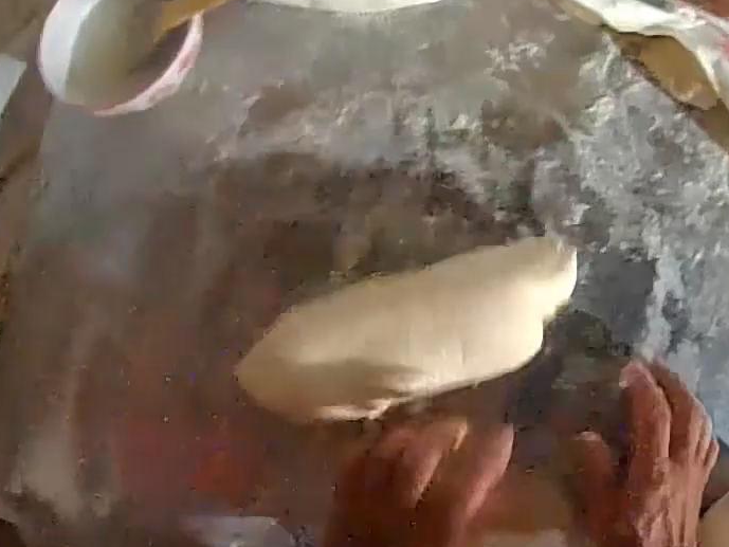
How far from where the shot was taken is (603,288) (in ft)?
1.537

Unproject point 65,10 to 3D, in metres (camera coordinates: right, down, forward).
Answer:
(-0.238, -0.209, 0.444)

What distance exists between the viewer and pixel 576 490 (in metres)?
0.441

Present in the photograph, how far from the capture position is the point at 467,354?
0.408 metres

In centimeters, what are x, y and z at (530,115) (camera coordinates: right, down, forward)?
(12.3, -12.3, 47.7)

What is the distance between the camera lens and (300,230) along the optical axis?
495 mm

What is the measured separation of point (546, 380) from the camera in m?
0.461

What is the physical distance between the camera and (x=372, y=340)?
0.404 m

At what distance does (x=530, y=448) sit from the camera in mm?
455

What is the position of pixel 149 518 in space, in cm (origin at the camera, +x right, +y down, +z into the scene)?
(-19.7, 21.1, 53.0)

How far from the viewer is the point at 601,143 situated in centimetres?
47.2

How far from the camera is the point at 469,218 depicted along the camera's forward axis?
0.482 metres
